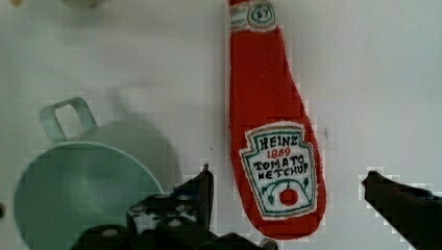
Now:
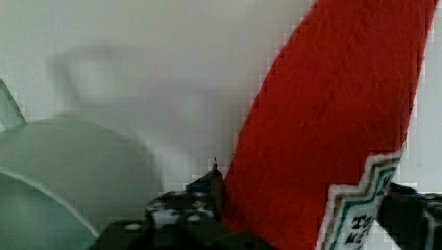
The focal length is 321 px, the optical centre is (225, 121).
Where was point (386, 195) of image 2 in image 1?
on the gripper
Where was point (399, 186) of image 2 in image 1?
on the gripper
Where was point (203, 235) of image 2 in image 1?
on the gripper
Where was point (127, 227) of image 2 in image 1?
on the gripper
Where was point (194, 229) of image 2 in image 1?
on the gripper
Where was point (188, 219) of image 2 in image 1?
on the gripper
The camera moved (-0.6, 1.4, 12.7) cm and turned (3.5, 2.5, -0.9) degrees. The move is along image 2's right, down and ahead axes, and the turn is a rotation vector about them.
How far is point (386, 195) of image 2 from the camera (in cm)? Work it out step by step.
Same point in image 1: it moves with the camera, so can't triangulate
Depth by eye: about 14.1 cm
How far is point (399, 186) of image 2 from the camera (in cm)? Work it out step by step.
Same point in image 1: it moves with the camera, so can't triangulate
Depth by eye: about 13.7 cm
